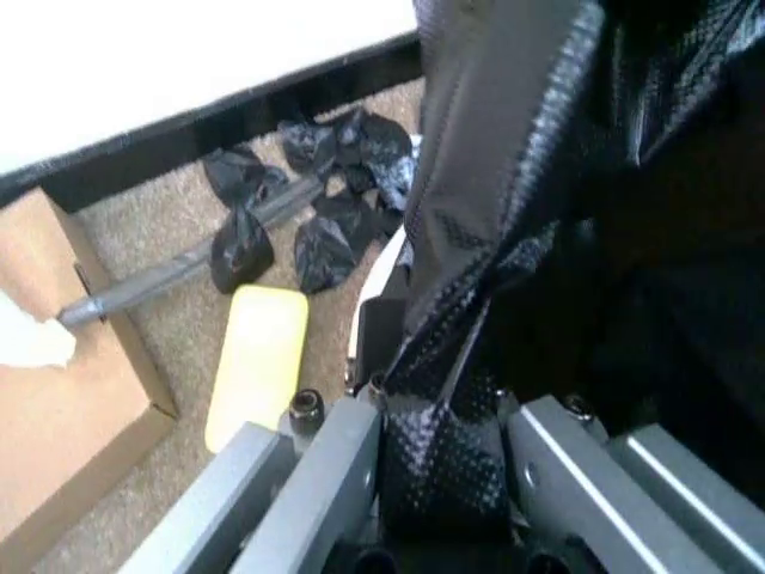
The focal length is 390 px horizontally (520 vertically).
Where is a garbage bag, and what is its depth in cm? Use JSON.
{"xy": [243, 251], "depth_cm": 35.8}
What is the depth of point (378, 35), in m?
0.427
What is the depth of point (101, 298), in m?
0.301
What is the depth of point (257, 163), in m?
0.422
